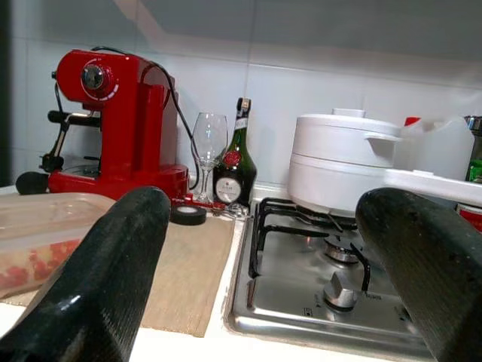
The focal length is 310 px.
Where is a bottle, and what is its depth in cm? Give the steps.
Location: (235, 173)
Edge pixels: (227, 204), (250, 105)
Span in pixels = √((250 - 227)² + (204 - 105)²) = 102 px
True span ≈ 22.3 cm
Depth = focal length · true span / span in pixels = 310 · 22.3 / 102 = 67.8 cm
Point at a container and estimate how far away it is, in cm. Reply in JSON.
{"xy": [31, 239], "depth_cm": 27.0}
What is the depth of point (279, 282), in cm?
32.7
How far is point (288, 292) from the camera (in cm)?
31.0
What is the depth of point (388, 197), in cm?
8.9
